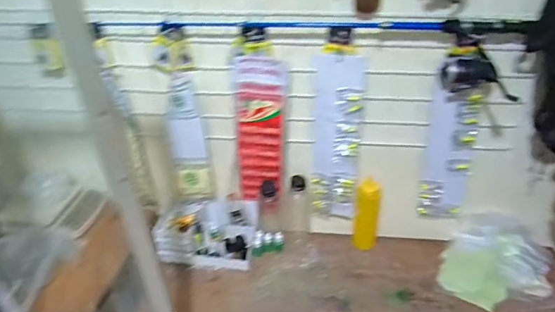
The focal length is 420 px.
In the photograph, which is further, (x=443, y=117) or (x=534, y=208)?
(x=534, y=208)

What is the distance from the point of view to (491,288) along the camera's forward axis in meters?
0.930

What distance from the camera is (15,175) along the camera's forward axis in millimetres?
1062

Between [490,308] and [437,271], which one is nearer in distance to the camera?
[490,308]

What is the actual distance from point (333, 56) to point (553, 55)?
40.1 centimetres

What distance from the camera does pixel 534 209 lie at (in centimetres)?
99.8

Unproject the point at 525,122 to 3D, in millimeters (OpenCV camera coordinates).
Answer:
(522, -70, 884)

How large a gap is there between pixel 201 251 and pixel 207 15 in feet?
1.837

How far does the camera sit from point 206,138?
38.79 inches

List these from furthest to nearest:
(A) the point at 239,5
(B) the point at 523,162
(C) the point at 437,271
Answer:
(C) the point at 437,271, (B) the point at 523,162, (A) the point at 239,5

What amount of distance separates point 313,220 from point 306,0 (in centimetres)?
55.0

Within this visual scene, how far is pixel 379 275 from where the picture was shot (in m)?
1.011

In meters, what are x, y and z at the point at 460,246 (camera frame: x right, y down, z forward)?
(0.457, 0.225, 1.049)

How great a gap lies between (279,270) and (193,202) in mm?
276

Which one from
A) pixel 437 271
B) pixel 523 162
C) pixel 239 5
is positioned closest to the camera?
pixel 239 5

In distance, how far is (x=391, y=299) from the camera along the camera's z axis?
931 millimetres

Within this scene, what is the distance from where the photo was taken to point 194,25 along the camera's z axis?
2.790 feet

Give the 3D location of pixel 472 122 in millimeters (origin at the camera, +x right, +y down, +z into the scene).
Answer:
(410, -70, 886)

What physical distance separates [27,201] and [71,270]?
0.251 meters

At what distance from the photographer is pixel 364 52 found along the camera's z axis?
98.7 cm

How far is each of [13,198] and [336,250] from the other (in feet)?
2.689

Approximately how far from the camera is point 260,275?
101.3cm

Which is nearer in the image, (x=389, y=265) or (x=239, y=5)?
(x=239, y=5)
